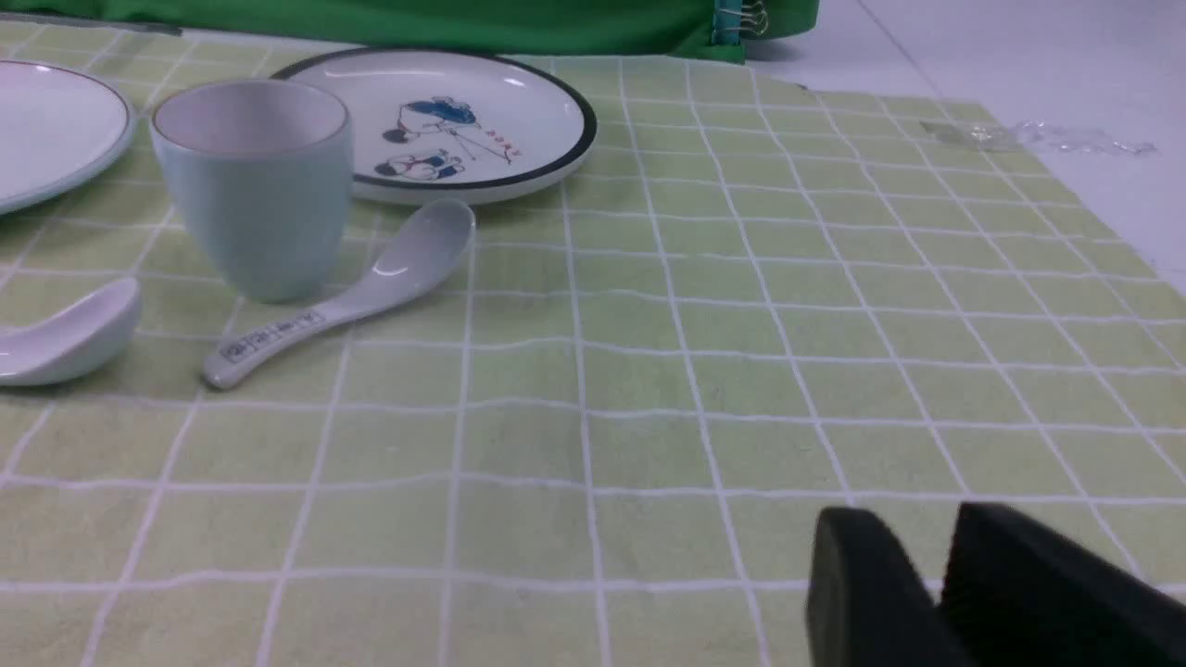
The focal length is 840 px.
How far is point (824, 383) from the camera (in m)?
0.358
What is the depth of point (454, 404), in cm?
32.3
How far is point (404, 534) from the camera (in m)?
0.273
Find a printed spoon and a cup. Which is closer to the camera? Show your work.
Printed spoon: pixel (371, 279), depth ≈ 36.8 cm
Cup: pixel (252, 195), depth ≈ 31.0 cm
Compare the depths: 31.0 < 36.8
Closer: cup
